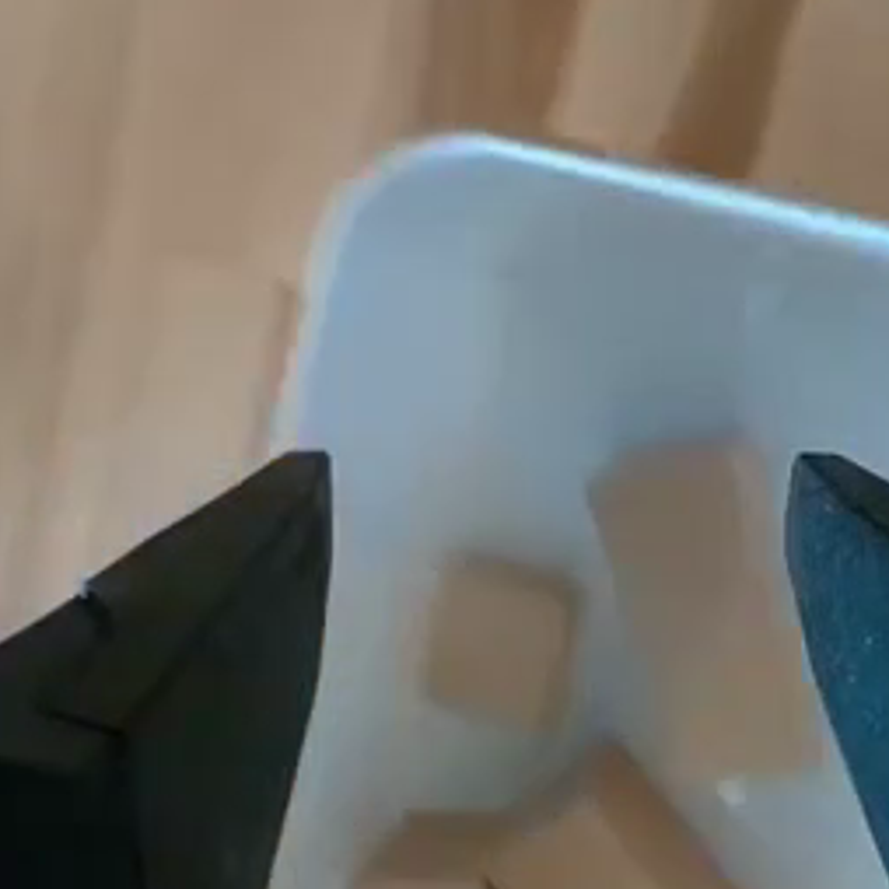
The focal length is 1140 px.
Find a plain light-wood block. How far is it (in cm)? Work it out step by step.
Position in the image: (502, 631)
Opposite edges: (485, 715), (521, 569)
Apparent size = sqrt((521 - 485)^2 + (715 - 569)^2) = 150 px
True size ≈ 3.6 cm
Depth = focal length * true size / apparent size = 1140 * 3.6 / 150 = 27.4 cm
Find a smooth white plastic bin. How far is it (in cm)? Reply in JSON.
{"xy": [579, 306], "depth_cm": 25.0}
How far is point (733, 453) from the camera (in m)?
0.24
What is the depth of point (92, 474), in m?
0.29
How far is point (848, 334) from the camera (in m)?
0.23
